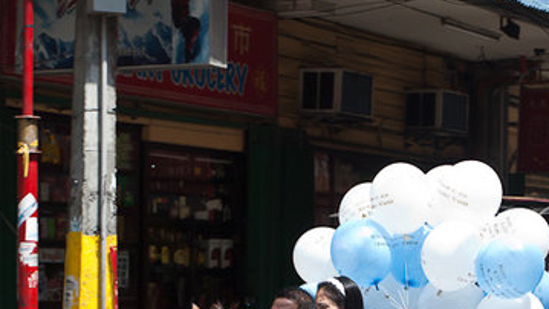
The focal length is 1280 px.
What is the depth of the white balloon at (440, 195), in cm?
818.0
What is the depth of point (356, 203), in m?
8.531
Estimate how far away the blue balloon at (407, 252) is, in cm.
813.3
